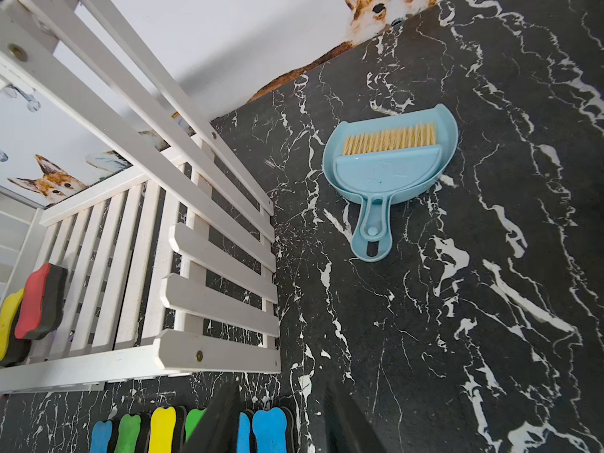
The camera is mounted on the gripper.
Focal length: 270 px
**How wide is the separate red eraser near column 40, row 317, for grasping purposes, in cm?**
4.2 centimeters.

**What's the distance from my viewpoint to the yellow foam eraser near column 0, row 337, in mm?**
280 millimeters.

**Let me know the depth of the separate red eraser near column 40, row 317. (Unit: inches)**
10.4 inches.

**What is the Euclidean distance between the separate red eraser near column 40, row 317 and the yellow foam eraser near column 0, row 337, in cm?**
6.4 centimeters.

